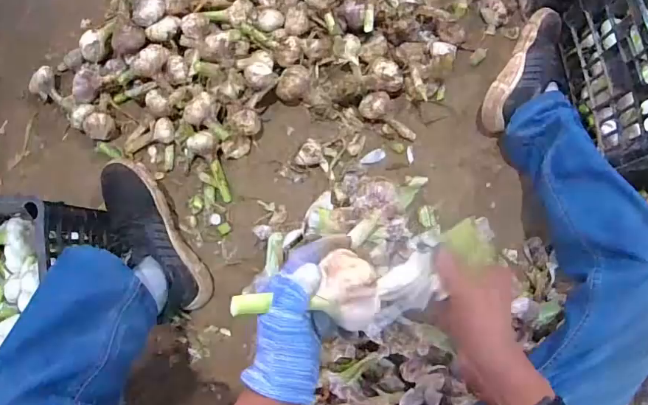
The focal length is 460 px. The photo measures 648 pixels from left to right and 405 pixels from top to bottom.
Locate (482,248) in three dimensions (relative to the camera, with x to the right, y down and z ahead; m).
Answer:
(0.146, 0.044, 0.399)

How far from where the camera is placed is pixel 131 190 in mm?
647

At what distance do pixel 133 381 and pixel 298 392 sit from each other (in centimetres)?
48.7

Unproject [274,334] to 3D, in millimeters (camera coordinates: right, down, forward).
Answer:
(-36, 100, 331)

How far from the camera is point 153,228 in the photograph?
2.114 feet

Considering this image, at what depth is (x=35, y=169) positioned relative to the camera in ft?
2.334

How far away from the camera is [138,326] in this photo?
0.531 m

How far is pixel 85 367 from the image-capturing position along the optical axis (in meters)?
0.394

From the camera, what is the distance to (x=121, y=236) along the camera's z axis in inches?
24.37

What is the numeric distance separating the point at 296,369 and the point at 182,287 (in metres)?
0.353

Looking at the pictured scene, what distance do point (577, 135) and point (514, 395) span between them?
402 millimetres

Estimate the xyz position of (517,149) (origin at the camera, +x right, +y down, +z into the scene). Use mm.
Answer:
(308, -78, 671)

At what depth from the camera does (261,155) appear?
28.24 inches

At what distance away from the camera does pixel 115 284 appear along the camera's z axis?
0.514 meters

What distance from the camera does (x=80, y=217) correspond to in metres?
0.597
